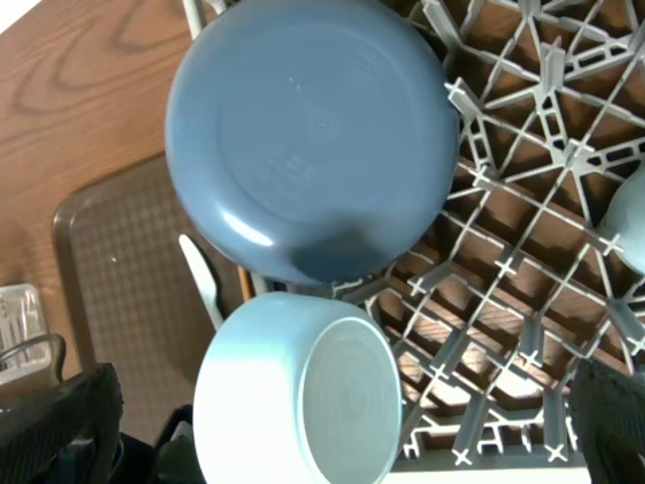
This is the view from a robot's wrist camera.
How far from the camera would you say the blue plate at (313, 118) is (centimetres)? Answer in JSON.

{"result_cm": 25.3}

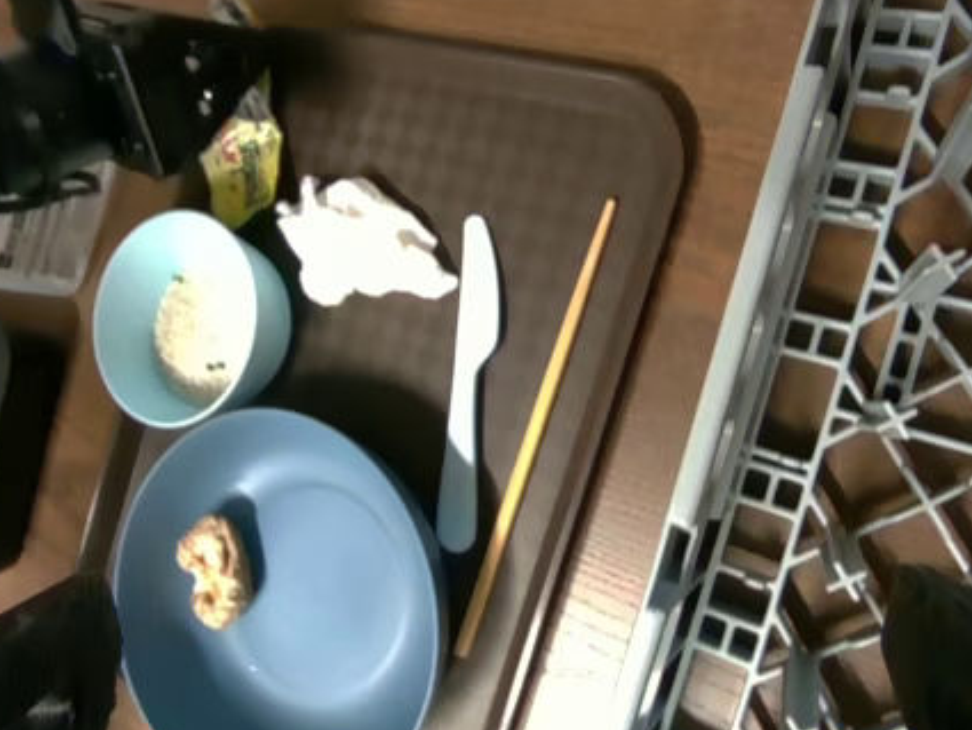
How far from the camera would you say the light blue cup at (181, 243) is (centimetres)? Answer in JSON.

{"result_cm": 42.8}

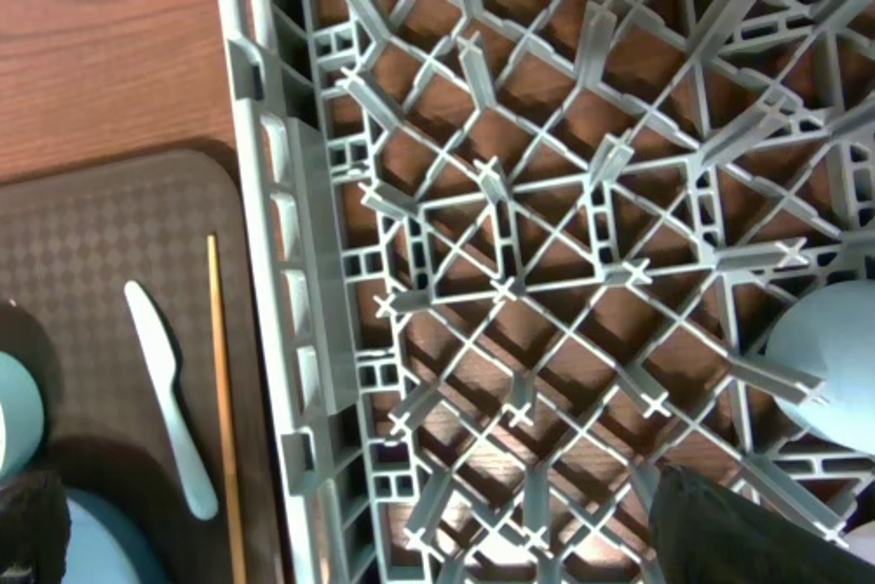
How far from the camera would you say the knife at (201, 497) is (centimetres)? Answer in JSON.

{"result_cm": 38.6}

